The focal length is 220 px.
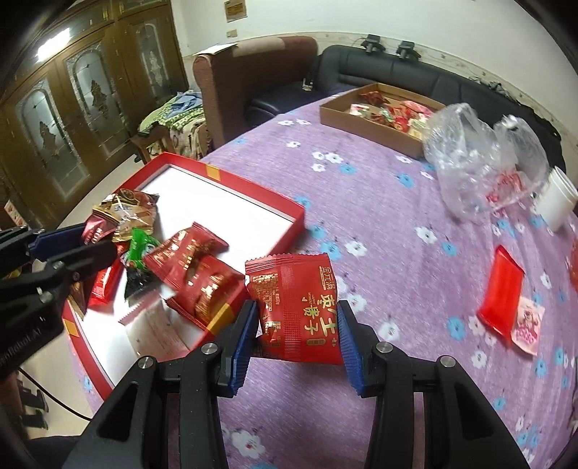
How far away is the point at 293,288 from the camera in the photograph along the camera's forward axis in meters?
0.117

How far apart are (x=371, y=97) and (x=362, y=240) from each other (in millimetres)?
416

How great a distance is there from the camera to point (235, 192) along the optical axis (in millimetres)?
251

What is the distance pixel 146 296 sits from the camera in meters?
0.174

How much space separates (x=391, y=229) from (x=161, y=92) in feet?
11.014

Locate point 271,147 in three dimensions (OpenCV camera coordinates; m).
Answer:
(-0.036, -0.157, 0.319)

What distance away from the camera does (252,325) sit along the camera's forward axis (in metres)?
0.101

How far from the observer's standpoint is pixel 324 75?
1173 millimetres

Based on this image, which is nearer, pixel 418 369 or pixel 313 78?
pixel 418 369

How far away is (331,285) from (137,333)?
0.537ft

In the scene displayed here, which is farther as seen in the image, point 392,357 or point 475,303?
point 475,303

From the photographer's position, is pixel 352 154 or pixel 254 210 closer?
pixel 254 210

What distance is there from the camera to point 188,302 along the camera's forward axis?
155 mm

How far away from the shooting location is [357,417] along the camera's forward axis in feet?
0.412

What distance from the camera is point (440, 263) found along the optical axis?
7.67 inches

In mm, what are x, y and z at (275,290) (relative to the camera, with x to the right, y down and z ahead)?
(-10, 23, 116)

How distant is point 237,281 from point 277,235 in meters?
0.070

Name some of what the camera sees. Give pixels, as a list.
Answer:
- bright red film snack packet (300, 306)
